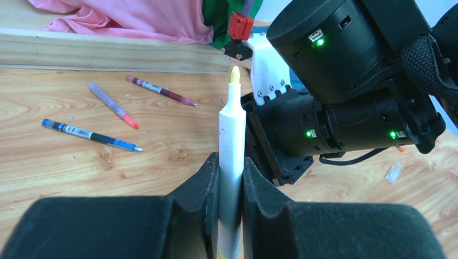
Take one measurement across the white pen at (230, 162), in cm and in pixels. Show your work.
Actual size ≈ 1.2 cm
Edges: (218, 162), (243, 162)
Size in the image = 243 - 218 = 25 px
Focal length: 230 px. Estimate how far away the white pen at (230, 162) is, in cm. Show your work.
Depth = focal length · actual size / size in the image = 230 · 1.2 / 25 = 11.0 cm
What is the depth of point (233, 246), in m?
0.121
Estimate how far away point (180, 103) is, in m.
0.374
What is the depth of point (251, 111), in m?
0.212
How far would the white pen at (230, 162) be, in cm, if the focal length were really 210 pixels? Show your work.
Depth = focal length · actual size / size in the image = 210 · 1.2 / 25 = 10.1 cm
